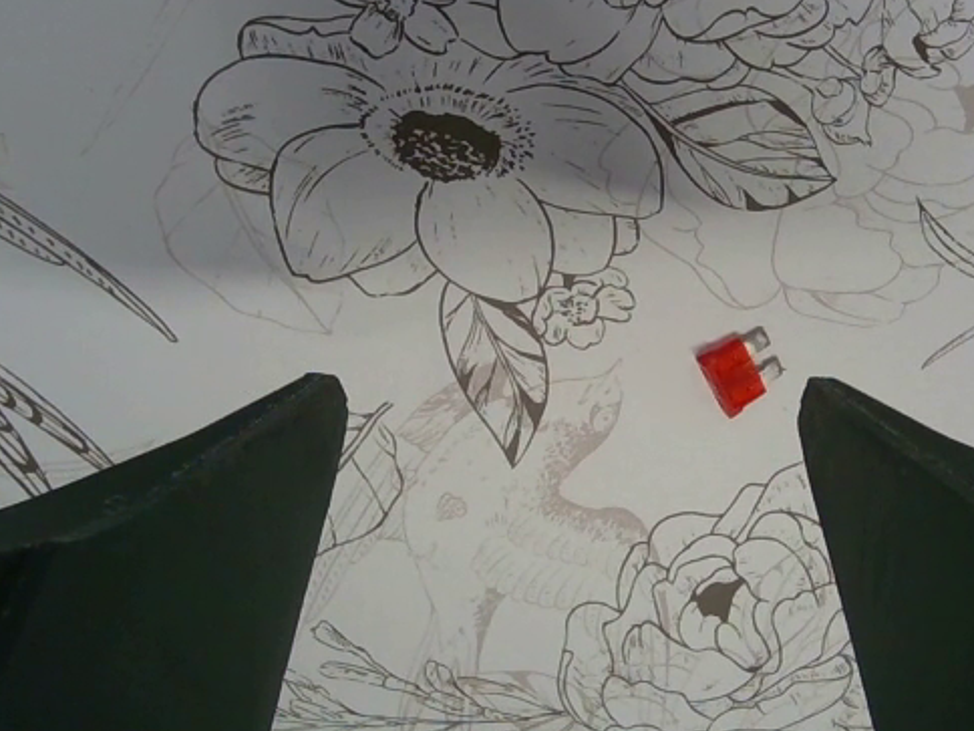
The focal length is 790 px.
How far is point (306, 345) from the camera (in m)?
0.18
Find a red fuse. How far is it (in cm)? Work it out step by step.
Position in the image: (735, 375)
Edges: (711, 386), (771, 356)
Size in pixels = √((771 − 711)² + (386 − 356)²) = 67 px
True size ≈ 1.8 cm
Distance from the camera = focal length × true size / size in pixels = 790 × 1.8 / 67 = 21.2 cm
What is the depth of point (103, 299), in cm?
16.8
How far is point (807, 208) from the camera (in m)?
0.19
